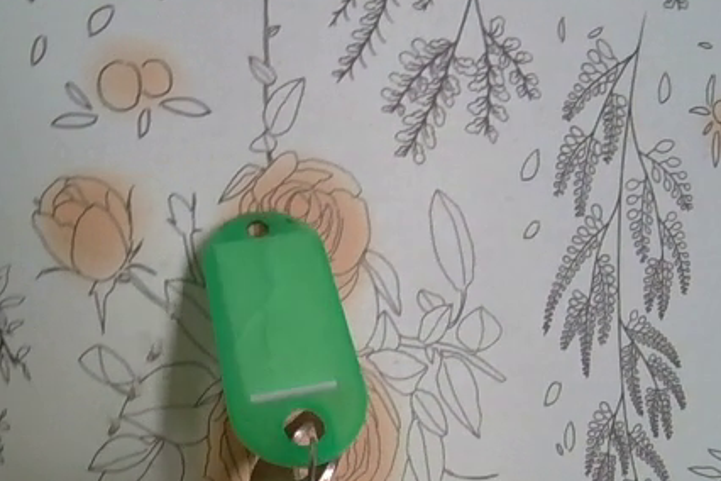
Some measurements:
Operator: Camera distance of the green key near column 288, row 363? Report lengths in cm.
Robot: 10.5
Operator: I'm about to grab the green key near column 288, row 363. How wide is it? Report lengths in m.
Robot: 0.022
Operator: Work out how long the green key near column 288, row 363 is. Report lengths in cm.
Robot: 4.5
